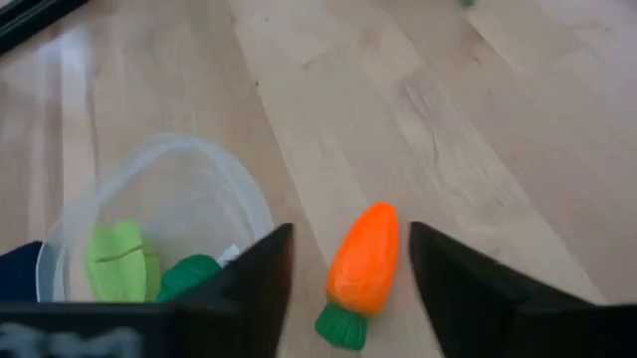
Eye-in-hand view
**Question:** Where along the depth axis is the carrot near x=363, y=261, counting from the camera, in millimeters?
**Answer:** 190 mm

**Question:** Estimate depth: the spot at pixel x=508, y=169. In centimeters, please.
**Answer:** 21 cm

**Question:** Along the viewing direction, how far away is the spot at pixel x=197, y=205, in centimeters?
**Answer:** 28 cm

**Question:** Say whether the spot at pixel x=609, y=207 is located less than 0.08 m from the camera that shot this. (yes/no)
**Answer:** No

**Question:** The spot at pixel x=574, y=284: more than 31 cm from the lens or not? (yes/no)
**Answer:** No

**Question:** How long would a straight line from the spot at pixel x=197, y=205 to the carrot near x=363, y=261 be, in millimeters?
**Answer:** 161 mm

